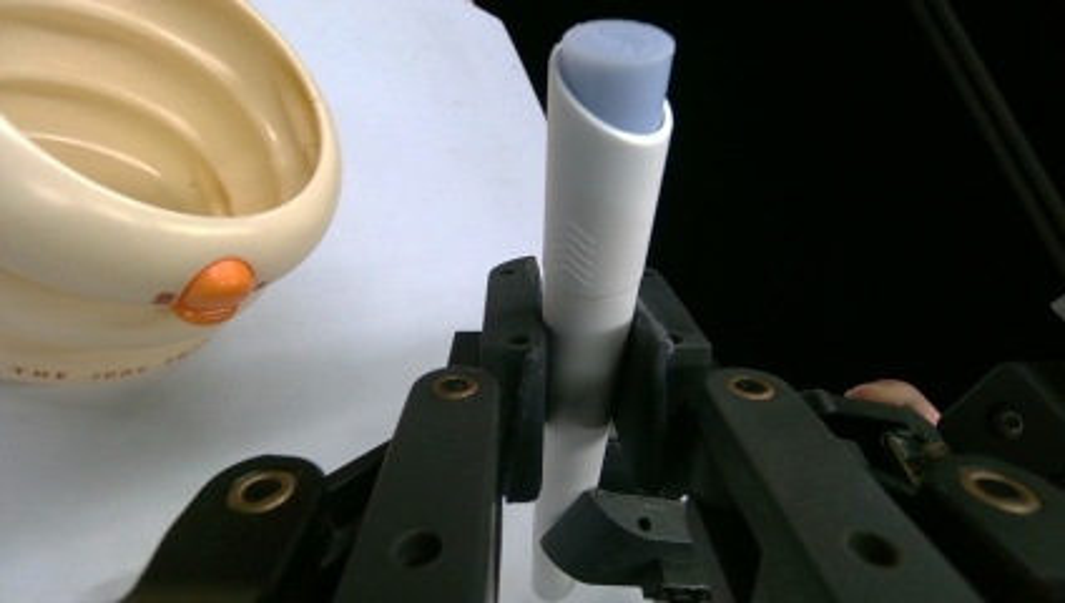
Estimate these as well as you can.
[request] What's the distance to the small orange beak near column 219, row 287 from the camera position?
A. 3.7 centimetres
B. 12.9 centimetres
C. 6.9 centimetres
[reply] B
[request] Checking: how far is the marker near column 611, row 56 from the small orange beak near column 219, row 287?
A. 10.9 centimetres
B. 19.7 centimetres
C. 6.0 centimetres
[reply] A
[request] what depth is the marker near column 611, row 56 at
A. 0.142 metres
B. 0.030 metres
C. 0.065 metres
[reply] C
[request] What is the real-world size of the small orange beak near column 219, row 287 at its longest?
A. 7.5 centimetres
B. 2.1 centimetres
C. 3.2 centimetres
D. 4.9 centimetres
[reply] B
